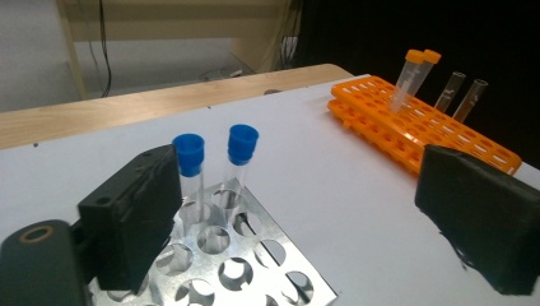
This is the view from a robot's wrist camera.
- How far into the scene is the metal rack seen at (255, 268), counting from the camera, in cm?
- 15 centimetres
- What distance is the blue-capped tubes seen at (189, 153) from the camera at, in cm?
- 13 centimetres
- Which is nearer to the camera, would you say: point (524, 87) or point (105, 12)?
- point (524, 87)
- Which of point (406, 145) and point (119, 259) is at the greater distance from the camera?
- point (406, 145)
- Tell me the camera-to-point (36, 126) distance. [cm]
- 33 centimetres
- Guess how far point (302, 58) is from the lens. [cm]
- 147 centimetres
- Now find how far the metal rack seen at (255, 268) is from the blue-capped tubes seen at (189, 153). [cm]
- 7 centimetres
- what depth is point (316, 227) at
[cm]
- 27 centimetres
